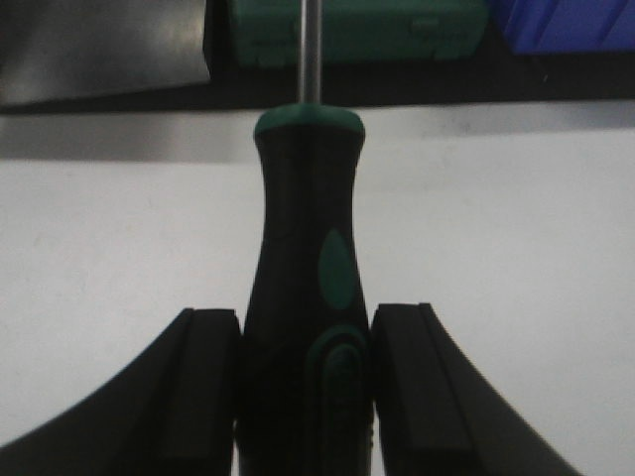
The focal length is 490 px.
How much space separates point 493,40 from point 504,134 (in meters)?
0.160

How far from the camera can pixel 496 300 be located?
0.511 m

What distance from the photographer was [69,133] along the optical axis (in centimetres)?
62.6

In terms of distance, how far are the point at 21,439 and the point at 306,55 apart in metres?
0.104

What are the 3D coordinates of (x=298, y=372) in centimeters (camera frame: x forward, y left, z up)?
(9.5, 0.2, -3.0)

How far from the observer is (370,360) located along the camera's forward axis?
10.2 centimetres

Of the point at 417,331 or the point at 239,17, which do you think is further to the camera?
the point at 239,17

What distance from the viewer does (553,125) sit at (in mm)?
687

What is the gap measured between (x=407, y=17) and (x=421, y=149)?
171 mm

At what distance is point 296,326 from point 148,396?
31 millimetres

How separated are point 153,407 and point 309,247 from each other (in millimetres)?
42

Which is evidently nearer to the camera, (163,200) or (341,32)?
(163,200)

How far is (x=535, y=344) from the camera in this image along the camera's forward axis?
0.483 m

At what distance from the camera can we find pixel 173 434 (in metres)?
0.073

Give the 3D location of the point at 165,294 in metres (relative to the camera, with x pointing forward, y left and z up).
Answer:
(0.493, 0.142, -0.078)

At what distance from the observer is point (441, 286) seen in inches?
20.42

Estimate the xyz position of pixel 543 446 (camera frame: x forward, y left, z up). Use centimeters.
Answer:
(7.0, -3.4, -3.3)

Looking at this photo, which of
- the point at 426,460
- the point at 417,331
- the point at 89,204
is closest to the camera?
the point at 426,460

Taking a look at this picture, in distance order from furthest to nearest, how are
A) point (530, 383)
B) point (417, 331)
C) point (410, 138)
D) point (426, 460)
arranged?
1. point (410, 138)
2. point (530, 383)
3. point (417, 331)
4. point (426, 460)

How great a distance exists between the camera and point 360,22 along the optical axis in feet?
2.078

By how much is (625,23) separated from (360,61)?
1.224ft

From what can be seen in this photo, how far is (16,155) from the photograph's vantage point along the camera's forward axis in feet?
1.959

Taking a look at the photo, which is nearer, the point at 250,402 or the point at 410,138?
the point at 250,402
